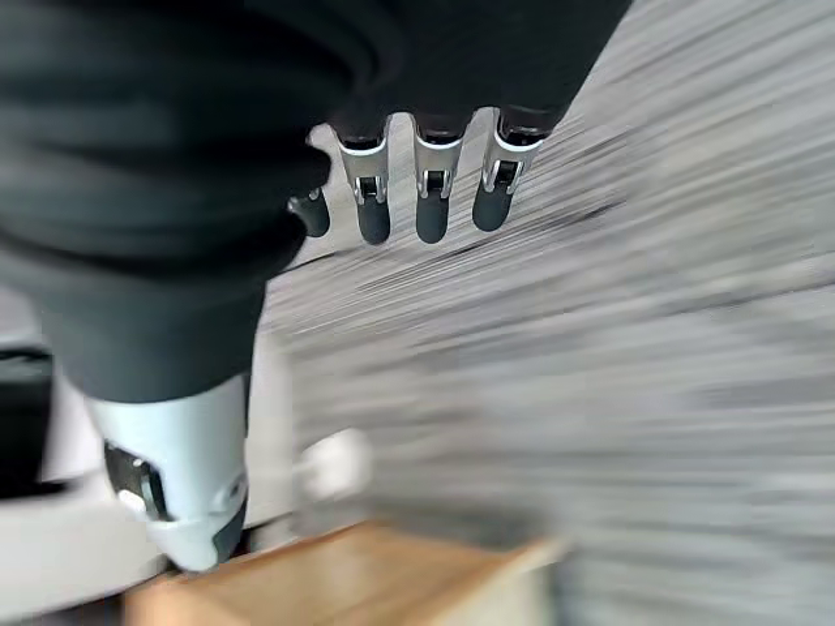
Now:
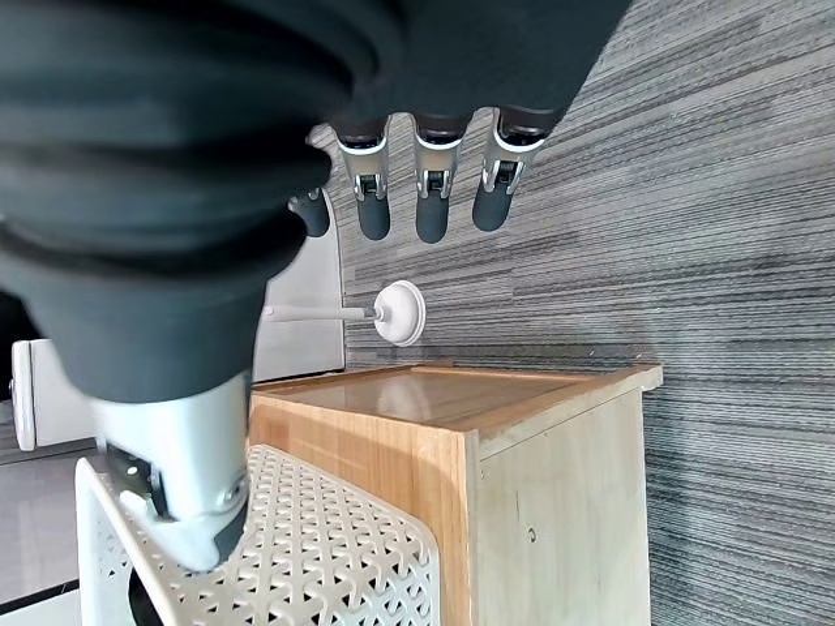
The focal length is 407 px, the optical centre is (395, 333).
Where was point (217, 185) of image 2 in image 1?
on the gripper
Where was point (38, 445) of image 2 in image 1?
out of view
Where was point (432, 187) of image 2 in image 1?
on the gripper
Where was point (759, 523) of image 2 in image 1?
out of view
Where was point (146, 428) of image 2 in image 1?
on the gripper
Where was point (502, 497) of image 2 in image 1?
out of view
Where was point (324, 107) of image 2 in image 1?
on the gripper
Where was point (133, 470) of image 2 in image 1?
on the gripper
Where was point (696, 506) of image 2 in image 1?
out of view
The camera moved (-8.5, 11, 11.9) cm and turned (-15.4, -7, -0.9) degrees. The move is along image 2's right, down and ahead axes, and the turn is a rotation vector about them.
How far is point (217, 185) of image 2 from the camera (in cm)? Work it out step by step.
Match in image 1: it moves with the camera, so can't triangulate
Depth by eye ≈ 6.1 cm
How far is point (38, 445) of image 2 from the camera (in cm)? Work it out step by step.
Match in image 1: out of view, so can't triangulate
Depth by eye ≈ 56.2 cm
